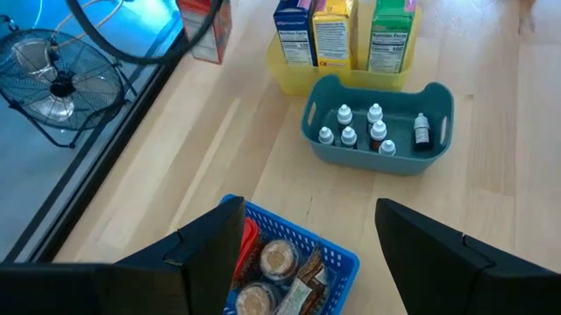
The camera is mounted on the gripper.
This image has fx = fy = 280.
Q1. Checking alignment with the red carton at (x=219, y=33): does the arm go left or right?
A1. Left.

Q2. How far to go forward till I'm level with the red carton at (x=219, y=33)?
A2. About 29.2 cm.

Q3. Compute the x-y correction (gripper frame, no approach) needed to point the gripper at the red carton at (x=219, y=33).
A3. 9.1 cm to the left; 8.4 cm up.

